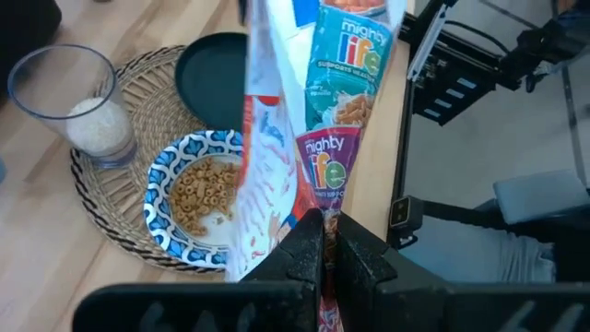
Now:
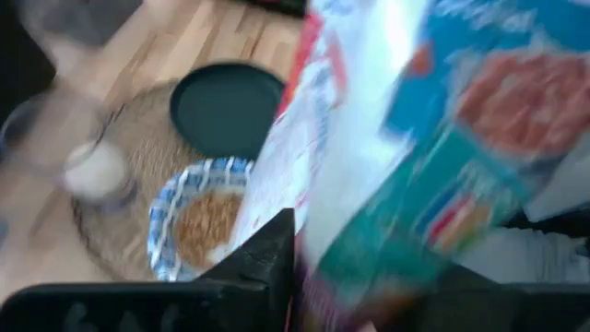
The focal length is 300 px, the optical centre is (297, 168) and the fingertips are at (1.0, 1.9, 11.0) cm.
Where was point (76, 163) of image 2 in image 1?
[85, 115]
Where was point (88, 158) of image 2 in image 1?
[97, 111]
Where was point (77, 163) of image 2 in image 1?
[86, 115]
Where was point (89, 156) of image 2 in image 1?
[98, 110]
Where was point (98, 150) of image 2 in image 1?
[105, 105]
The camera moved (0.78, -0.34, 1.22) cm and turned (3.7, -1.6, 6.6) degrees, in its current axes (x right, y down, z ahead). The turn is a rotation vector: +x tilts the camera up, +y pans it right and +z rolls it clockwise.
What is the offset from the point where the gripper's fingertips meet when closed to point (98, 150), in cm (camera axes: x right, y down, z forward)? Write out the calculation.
Match in image 1: (105, 105)
Lens distortion: small
Without the rotation = (105, 105) rotated by (-3.7, 1.6, -6.6) degrees = (114, 147)
Parallax in x = 114 - 98 = 16 px
Pixels from centre = 114 - 297 = -183 px
Depth = (focal length * move right - pixels from centre * move ahead) / parallax = (300 * 0.78 - (-183) * 1.22) / 16 = (234 - (-223.26)) / 16 = 457.26 / 16 = 28.6 cm
Right of the camera ≈ -19.3 cm
Down from the camera ≈ -1.8 cm
From the fingertips = (right, down, depth) - fingertips = (-19.3, -1.8, 28.6) - (1.0, 1.9, 11.0) = (-20.3, -3.7, 17.6) cm
Is that point where the fingertips would close? no
